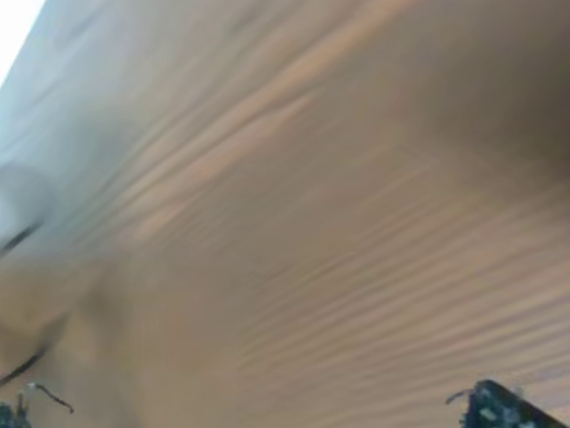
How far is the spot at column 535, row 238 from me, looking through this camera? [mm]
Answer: Close to 185 mm.
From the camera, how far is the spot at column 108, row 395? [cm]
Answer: 38.1 cm from the camera.
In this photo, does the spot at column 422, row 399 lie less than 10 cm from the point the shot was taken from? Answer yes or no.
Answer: no
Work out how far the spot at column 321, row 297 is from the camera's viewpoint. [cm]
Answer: It's roughly 24.9 cm from the lens.
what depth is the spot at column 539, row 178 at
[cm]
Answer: Maybe 18.7 cm.
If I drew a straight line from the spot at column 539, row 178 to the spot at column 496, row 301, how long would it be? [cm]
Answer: Estimated: 3.9 cm.
